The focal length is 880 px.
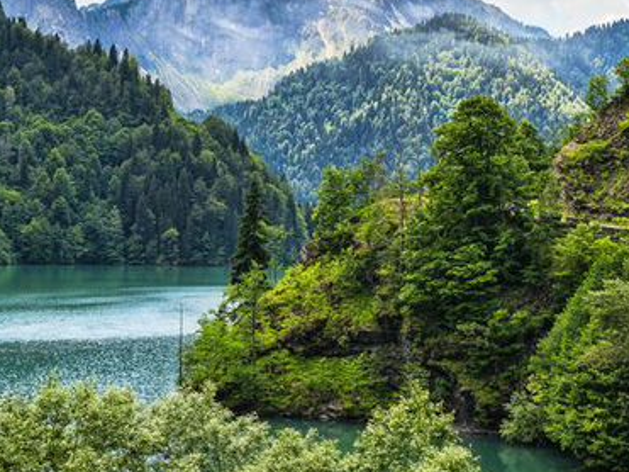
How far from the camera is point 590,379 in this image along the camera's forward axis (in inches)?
2018

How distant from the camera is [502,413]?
207 ft

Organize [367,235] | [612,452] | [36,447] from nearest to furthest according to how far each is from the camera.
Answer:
1. [36,447]
2. [612,452]
3. [367,235]

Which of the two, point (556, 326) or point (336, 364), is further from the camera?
point (336, 364)

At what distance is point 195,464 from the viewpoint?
21.8m

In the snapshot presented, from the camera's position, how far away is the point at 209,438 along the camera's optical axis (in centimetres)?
2441

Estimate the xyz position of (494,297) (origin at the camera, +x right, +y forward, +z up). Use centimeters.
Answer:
(1339, 6751, -471)

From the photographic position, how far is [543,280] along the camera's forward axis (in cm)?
6659

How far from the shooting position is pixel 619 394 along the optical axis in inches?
1979

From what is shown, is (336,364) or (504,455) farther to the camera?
(336,364)

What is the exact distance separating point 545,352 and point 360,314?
57.9 ft

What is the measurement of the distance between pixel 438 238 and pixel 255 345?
1701cm

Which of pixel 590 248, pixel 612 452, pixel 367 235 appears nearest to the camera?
pixel 612 452

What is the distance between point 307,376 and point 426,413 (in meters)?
43.1

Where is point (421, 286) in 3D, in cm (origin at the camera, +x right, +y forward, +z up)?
(816, 6888, -392)

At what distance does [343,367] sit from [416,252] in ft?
35.3

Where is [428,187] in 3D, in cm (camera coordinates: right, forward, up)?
(989, 7898, 421)

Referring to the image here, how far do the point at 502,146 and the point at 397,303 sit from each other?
1460 centimetres

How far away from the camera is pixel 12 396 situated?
22.0 m

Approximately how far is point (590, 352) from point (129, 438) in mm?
36632

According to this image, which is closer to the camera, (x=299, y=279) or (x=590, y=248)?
(x=590, y=248)

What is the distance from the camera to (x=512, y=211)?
232ft

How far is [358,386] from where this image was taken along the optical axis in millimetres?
67958
